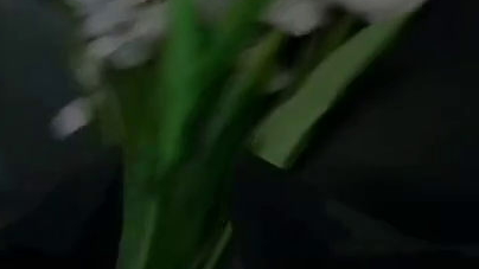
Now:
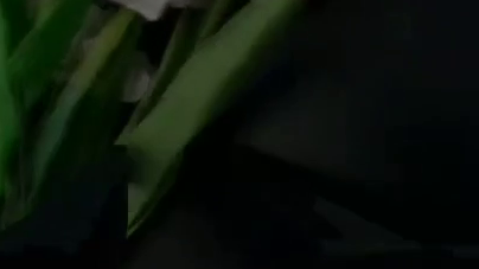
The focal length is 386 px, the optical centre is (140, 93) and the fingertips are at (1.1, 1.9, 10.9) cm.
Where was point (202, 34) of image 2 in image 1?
[330, 46]
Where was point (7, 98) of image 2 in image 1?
[187, 91]
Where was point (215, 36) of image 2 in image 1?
[340, 48]
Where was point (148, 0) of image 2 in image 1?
[298, 23]
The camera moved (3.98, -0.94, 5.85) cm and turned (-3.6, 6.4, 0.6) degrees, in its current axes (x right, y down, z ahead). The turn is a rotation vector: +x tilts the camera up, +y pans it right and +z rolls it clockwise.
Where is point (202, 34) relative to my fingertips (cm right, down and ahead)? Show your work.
Same point in image 1: (330, 46)
Lens distortion: small
Corrected for the turn = (330, 46) rotated by (3.6, -6.4, -0.6) degrees = (280, 22)
Parallax in x = 280 - 202 = 78 px
Pixels from centre = 280 - 140 = 140 px
Depth = (focal length · move right - pixels from centre · move ahead) / parallax = (386 · 3.98 - 140 · 5.85) / 78 = (1536.28 - 819) / 78 = 717.28 / 78 = 9.2 cm
Right of the camera = (x - centre x) · depth / focal length = (202 - 140) · 9.2 / 386 = 1.5 cm
Down from the camera = (y - centre y) · depth / focal length = (34 - 93) · 9.2 / 386 = -1.4 cm
Offset = (right, down, depth) - fingertips = (1.5, -1.4, 9.2) - (1.1, 1.9, 10.9) = (0.4, -3.3, -1.7) cm
Between the fingers? no
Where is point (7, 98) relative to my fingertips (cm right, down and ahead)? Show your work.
Same point in image 1: (187, 91)
Lens distortion: small
Corrected for the turn = (187, 91) rotated by (3.6, -6.4, -0.6) degrees = (144, 67)
Parallax in x = 144 - 7 = 137 px
Pixels from centre = 144 - 140 = 4 px
Depth = (focal length · move right - pixels from centre · move ahead) / parallax = (386 · 3.98 - 4 · 5.85) / 137 = (1536.28 - 23.4) / 137 = 1512.88 / 137 = 11.0 cm
Right of the camera = (x - centre x) · depth / focal length = (7 - 140) · 11.0 / 386 = -3.8 cm
Down from the camera = (y - centre y) · depth / focal length = (98 - 93) · 11.0 / 386 = 0.1 cm
Offset = (right, down, depth) - fingertips = (-3.8, 0.1, 11.0) - (1.1, 1.9, 10.9) = (-4.9, -1.8, 0.1) cm
Between the fingers? maybe
